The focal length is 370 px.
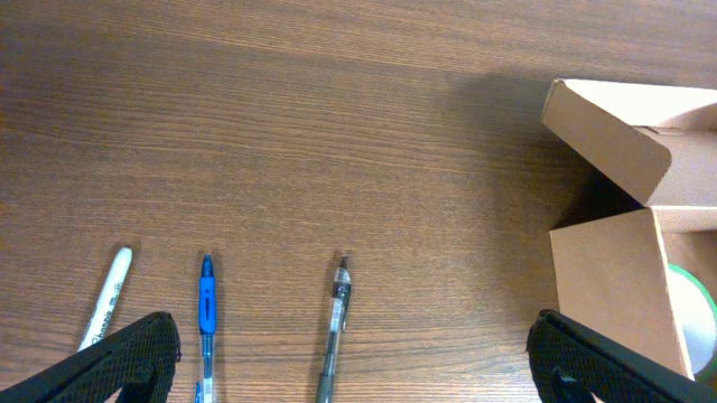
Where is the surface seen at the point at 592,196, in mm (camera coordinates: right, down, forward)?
(223, -6, 346)

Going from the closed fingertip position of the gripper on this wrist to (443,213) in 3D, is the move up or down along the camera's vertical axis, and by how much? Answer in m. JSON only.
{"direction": "up", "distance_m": 0.024}

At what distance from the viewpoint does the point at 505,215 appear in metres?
0.328

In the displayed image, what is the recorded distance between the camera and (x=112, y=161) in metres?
0.288

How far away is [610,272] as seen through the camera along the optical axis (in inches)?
10.50

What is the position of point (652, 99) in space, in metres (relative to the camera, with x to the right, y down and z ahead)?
(0.275, -0.097, 0.338)

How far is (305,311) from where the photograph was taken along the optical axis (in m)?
0.282

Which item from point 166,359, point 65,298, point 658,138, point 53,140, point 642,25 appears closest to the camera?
point 166,359

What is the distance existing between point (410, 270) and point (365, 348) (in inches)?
2.82

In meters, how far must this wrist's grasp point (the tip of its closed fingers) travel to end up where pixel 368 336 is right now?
0.203

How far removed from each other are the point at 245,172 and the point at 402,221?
13.8cm

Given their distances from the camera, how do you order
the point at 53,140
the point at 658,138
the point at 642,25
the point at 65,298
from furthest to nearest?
the point at 642,25 → the point at 658,138 → the point at 53,140 → the point at 65,298

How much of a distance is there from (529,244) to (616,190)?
0.114 metres

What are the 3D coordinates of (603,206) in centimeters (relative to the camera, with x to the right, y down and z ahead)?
(23.3, 0.4, 34.5)

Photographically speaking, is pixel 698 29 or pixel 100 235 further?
pixel 698 29

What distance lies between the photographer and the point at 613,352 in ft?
0.225

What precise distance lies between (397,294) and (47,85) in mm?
334

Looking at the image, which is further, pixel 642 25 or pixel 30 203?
pixel 642 25

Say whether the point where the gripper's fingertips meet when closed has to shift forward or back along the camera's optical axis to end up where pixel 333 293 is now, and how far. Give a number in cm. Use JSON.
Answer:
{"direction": "forward", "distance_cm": 19.2}

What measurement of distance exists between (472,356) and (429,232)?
0.347ft

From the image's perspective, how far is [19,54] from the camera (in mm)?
298

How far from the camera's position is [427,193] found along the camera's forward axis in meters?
0.322

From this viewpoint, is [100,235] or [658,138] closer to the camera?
[100,235]

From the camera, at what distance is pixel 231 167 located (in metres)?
0.301

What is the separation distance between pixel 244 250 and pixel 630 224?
0.926 feet

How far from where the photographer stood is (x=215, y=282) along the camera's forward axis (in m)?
0.277

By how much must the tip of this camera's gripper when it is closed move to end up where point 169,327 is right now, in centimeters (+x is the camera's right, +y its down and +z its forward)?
(-4.7, -0.2, -0.3)
